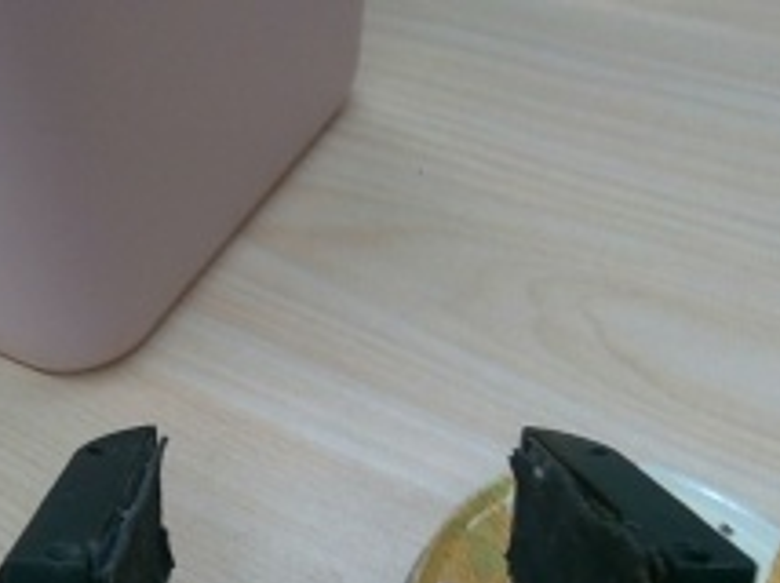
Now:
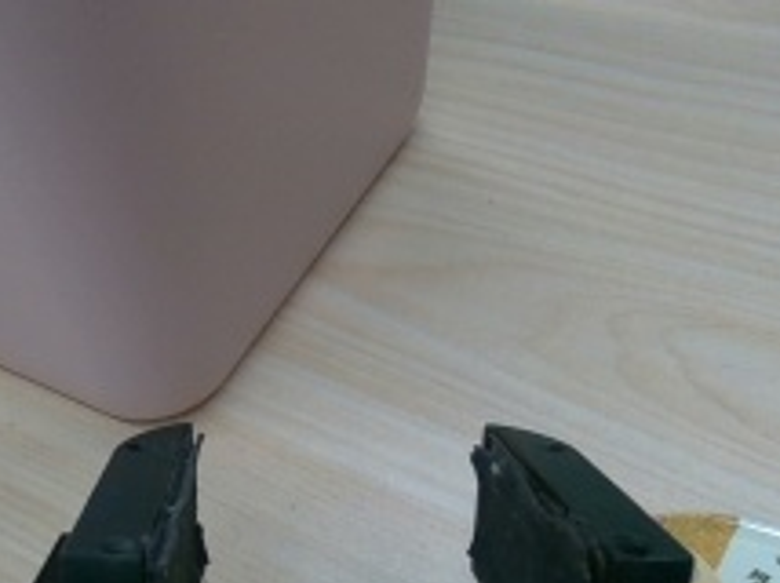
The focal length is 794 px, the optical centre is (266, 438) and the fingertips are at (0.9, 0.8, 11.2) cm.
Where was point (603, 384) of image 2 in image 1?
[521, 346]
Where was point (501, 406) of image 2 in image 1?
[422, 365]
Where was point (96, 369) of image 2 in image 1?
[17, 323]
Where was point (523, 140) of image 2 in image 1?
[454, 115]
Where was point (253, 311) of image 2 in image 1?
[176, 265]
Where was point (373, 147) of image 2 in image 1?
[305, 120]
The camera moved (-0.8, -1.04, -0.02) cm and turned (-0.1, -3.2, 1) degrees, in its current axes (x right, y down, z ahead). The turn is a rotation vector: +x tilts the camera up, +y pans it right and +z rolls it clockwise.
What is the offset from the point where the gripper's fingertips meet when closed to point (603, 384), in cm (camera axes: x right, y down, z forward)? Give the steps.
Same point in image 1: (521, 346)
Lens distortion: small
With the camera's turn undone = (521, 346) rotated by (0.1, 3.2, -1) degrees = (569, 338)
Shift in y = 338 - 384 = -46 px
Pixels from centre = 338 - 438 = -100 px
Depth = (focal length · move down - pixels from centre · move ahead) / shift = (794 · (-1.04) - (-100) · (-0.02)) / (-46) = (-825.76 - 2) / (-46) = -827.76 / (-46) = 18.0 cm
Right of the camera = (x - centre x) · depth / focal length = (603 - 266) · 18.0 / 794 = 7.6 cm
Down from the camera = (y - centre y) · depth / focal length = (384 - 438) · 18.0 / 794 = -1.2 cm
From the fingertips = (right, down, depth) - fingertips = (7.6, -1.2, 18.0) - (0.9, 0.8, 11.2) = (6.7, -2.0, 6.8) cm
Between the fingers? no
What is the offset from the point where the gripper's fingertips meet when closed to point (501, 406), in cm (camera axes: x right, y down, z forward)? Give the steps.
Same point in image 1: (422, 365)
Lens distortion: small
With the camera's turn undone = (422, 365) rotated by (0.1, 3.2, -1) degrees = (467, 360)
Shift in y = 360 - 406 = -46 px
Pixels from centre = 360 - 438 = -78 px
Depth = (focal length · move down - pixels from centre · move ahead) / shift = (794 · (-1.04) - (-78) · (-0.02)) / (-46) = (-825.76 - 1.56) / (-46) = -827.32 / (-46) = 18.0 cm
Right of the camera = (x - centre x) · depth / focal length = (501 - 266) · 18.0 / 794 = 5.3 cm
Down from the camera = (y - centre y) · depth / focal length = (406 - 438) · 18.0 / 794 = -0.7 cm
From the fingertips = (right, down, depth) - fingertips = (5.3, -0.7, 18.0) - (0.9, 0.8, 11.2) = (4.4, -1.5, 6.8) cm
Between the fingers? no
